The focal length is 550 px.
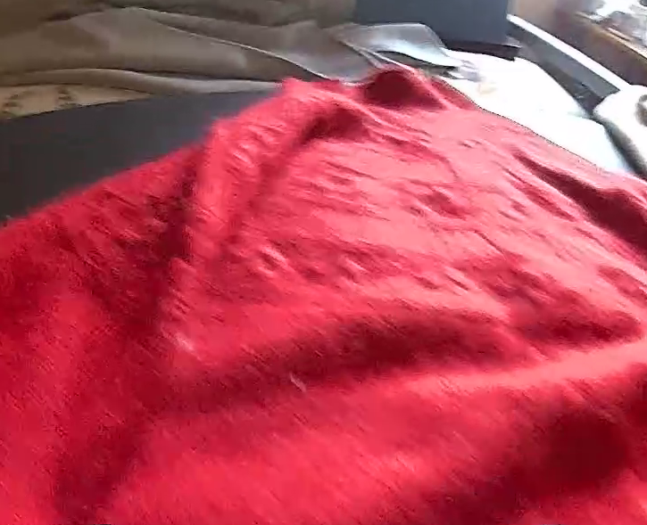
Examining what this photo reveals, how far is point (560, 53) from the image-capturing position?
0.95 m

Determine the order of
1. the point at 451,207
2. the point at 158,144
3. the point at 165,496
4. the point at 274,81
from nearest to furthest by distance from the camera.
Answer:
the point at 165,496
the point at 451,207
the point at 158,144
the point at 274,81

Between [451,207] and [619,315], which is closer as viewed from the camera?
[619,315]

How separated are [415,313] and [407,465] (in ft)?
0.24

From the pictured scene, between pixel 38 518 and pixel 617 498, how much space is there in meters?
0.20

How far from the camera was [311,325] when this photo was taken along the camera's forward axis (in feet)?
0.71

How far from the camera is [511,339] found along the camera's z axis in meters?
0.23

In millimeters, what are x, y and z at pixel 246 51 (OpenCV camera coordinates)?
(-102, -292, 711)

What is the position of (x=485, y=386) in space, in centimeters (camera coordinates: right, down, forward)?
(6.2, 4.6, 20.0)

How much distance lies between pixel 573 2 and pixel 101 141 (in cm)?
145.8

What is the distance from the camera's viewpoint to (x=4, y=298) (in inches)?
7.79

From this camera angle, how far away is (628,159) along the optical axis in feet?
1.70

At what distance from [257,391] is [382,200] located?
0.14m

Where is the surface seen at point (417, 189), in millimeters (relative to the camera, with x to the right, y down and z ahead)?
(53, -43, 311)

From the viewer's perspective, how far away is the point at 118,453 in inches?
6.49

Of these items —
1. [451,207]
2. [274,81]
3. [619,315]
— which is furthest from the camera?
[274,81]

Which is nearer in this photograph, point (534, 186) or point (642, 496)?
point (642, 496)

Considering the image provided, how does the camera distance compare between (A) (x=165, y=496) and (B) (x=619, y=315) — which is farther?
(B) (x=619, y=315)

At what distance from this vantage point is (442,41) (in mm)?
961

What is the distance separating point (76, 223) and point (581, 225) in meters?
0.29

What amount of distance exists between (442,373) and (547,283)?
0.301 feet

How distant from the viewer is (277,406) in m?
0.19

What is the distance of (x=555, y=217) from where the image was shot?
31.9cm
